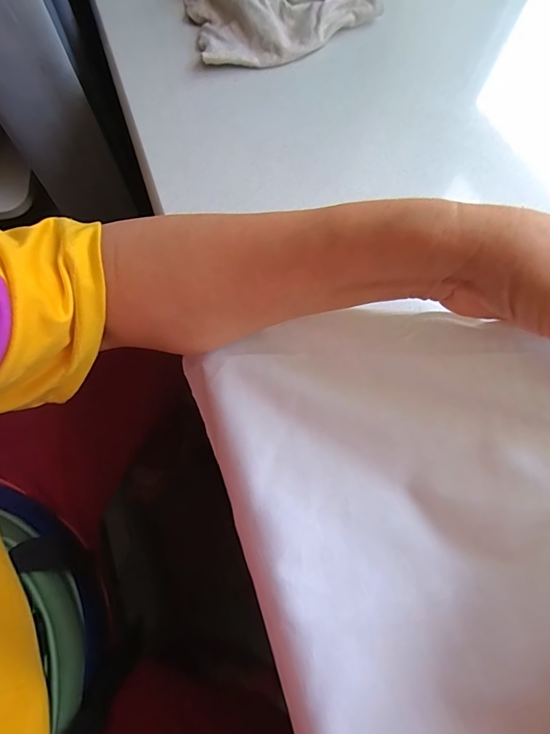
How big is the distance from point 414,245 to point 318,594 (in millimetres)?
182

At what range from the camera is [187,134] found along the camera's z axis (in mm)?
1016

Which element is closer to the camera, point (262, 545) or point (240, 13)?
point (262, 545)

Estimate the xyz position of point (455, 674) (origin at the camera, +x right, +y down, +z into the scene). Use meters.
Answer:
(0.084, 0.140, 0.212)

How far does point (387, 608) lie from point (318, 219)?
0.20m

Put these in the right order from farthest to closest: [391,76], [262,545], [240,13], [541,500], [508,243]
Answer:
[391,76]
[240,13]
[262,545]
[541,500]
[508,243]

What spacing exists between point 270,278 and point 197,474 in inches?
28.55

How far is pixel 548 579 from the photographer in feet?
0.70

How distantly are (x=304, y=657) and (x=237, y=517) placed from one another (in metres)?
0.07

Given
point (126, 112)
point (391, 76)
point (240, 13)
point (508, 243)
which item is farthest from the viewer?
point (391, 76)

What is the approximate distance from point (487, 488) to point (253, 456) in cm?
12.4

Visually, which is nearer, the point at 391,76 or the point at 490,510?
the point at 490,510

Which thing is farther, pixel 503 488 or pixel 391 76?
pixel 391 76

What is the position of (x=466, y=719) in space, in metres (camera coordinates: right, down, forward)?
(0.085, 0.154, 0.207)

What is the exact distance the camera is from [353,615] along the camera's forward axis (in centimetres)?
22.6

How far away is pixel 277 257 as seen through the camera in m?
0.20

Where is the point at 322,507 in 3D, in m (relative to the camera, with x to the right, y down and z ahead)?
(0.026, 0.075, 0.238)

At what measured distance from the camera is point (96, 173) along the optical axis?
56.8 cm

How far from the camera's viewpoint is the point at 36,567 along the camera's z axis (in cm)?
36.3

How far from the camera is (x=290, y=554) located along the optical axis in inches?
9.18

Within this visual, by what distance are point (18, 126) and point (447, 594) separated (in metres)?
0.61

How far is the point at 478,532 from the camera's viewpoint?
0.22 meters

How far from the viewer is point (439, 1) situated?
0.84m
